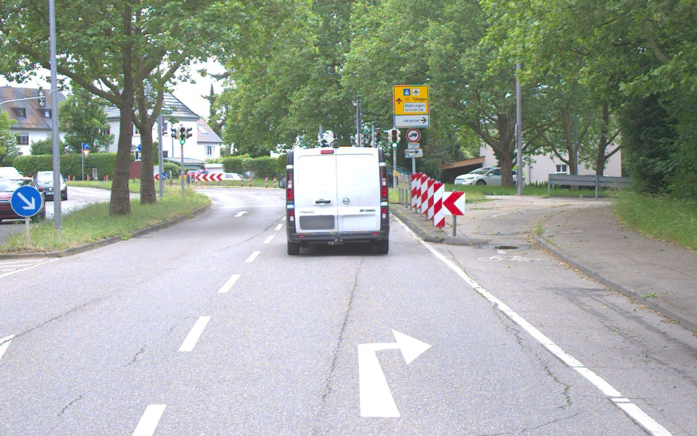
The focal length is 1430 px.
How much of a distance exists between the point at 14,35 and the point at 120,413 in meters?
28.9

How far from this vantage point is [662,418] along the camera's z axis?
9228 mm

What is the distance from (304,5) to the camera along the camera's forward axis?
125ft

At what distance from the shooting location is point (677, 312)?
15448 millimetres

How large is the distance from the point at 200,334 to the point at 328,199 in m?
11.3

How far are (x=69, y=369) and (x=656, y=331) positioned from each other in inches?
234

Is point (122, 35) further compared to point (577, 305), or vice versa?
point (122, 35)

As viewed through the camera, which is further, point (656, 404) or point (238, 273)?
point (238, 273)

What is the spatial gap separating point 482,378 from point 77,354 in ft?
12.0

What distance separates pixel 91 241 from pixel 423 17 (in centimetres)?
5171

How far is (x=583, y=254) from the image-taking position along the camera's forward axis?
79.2ft

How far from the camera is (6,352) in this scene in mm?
12427

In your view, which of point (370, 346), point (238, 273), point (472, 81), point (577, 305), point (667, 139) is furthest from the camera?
point (472, 81)

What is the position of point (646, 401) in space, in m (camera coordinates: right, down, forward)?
(2.04, 1.25, 9.84)

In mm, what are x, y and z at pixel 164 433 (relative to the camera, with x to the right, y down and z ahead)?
(-1096, 1274, 8539)

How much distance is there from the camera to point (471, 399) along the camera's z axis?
32.0 ft

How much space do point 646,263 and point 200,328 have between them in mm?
9419

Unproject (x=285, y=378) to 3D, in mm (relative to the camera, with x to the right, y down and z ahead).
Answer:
(-471, 1186, 10672)

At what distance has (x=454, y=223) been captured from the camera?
32.9 meters

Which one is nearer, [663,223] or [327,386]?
[327,386]

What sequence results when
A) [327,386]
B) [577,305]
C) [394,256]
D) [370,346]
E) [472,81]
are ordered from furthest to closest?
[472,81]
[394,256]
[577,305]
[370,346]
[327,386]

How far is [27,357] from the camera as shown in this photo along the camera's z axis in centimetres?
1209

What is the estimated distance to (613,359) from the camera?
12022 mm
